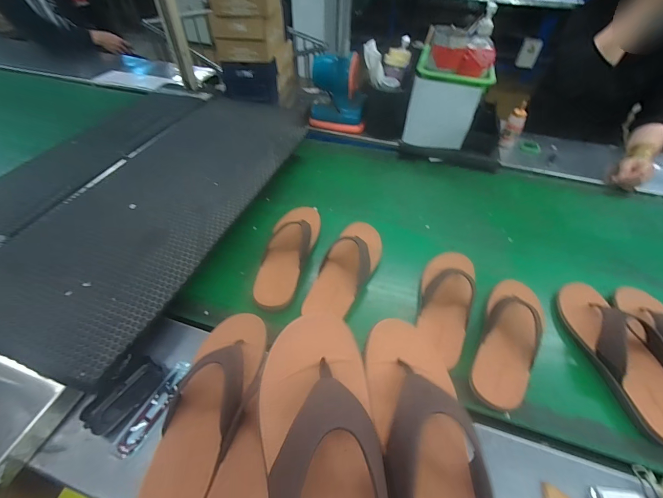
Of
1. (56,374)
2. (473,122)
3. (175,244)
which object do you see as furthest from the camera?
(473,122)

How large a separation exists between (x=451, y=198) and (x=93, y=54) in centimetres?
182.6

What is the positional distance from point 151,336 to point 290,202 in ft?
1.55

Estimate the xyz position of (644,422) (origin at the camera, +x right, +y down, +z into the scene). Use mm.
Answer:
(477, 263, 467)

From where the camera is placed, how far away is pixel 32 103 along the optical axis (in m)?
1.36

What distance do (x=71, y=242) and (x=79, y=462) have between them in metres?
0.39

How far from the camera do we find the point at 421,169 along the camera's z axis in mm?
913

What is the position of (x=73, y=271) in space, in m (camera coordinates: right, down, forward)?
(-0.475, 0.041, 0.565)

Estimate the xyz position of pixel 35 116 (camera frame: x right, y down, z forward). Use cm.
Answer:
(-127.3, -57.0, 131.7)

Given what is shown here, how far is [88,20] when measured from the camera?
59.67 inches

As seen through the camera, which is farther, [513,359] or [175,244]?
[175,244]

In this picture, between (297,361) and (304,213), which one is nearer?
(297,361)

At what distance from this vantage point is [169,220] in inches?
26.14

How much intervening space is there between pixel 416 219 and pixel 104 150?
0.84 metres

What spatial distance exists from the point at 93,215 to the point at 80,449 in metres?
0.45

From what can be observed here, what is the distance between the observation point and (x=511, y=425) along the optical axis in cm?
47.5

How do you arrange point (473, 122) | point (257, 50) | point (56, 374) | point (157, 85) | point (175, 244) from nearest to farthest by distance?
point (56, 374)
point (175, 244)
point (473, 122)
point (257, 50)
point (157, 85)

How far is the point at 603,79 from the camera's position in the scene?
100.0cm

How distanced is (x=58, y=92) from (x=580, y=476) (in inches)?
84.98

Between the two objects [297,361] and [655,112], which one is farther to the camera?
[655,112]

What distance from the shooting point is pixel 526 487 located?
1.375ft

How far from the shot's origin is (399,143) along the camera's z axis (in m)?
0.98

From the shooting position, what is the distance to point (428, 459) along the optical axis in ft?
0.97
